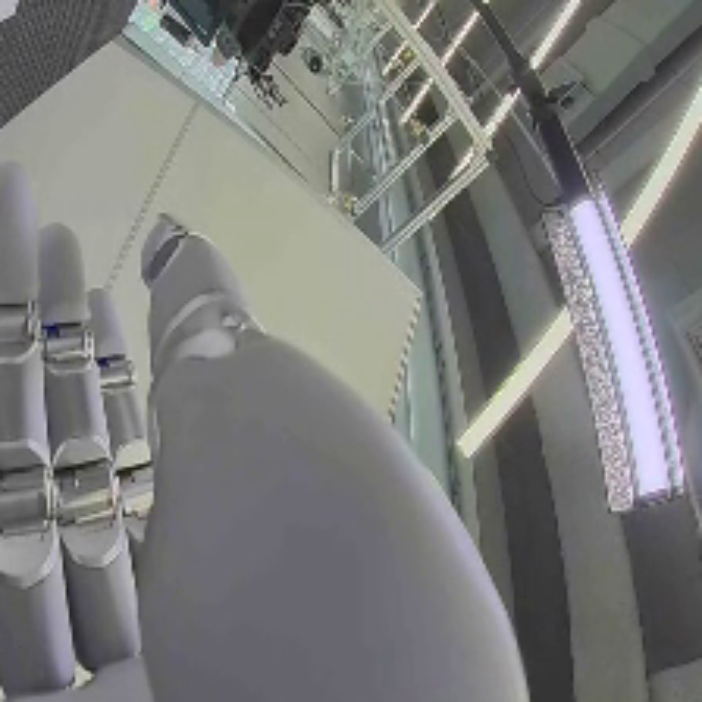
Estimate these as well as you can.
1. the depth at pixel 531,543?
roughly 2.16 m
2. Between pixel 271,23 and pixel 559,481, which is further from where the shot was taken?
pixel 559,481
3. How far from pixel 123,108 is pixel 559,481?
roughly 2.39 m
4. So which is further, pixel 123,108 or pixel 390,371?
pixel 390,371
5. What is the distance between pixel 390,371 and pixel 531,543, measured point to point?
roughly 1.38 m
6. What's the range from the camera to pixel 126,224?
roughly 0.96 m
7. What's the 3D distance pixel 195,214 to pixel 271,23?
roughly 0.90 m
